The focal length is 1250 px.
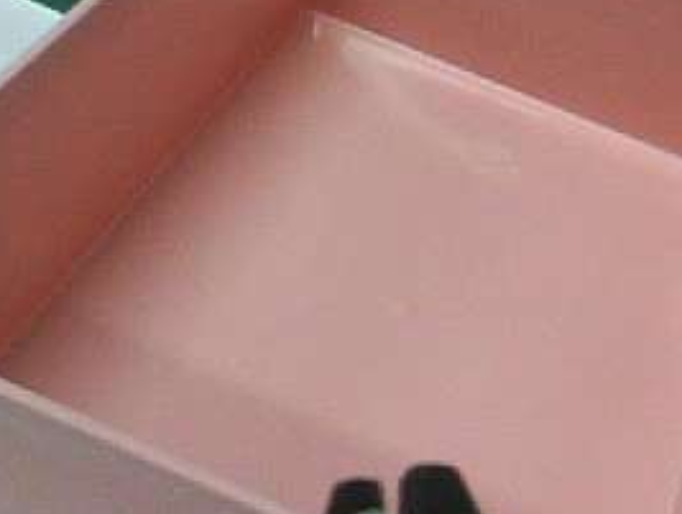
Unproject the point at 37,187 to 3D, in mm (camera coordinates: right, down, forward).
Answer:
(-93, -21, 389)

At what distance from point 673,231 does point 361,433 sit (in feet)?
0.578

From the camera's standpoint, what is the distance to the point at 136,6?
16.01 inches

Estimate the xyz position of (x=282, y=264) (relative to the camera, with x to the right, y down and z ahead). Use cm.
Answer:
(-2.1, 0.3, 45.7)

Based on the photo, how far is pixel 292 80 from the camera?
0.531m

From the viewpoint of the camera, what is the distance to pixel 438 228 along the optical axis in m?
0.487

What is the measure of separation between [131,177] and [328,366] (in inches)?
3.94

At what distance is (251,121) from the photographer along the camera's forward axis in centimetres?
50.8

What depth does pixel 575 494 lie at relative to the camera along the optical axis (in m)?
0.412

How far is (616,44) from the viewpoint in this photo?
0.521 metres

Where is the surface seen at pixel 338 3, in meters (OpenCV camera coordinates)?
(-0.001, -0.113, 0.560)

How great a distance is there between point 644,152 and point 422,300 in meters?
0.147

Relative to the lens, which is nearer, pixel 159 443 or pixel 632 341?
pixel 159 443

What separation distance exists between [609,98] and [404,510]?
0.458 m

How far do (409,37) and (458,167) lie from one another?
77 millimetres

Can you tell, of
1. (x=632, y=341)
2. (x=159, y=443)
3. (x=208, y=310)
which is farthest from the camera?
(x=632, y=341)

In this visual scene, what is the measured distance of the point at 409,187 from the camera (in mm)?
500

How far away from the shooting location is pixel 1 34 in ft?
1.716

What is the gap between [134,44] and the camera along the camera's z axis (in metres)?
0.415

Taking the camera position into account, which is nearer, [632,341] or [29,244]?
[29,244]

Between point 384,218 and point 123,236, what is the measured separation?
3.94 inches

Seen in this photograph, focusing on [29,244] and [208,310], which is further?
[208,310]

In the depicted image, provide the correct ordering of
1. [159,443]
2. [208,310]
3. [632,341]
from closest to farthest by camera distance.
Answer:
[159,443], [208,310], [632,341]
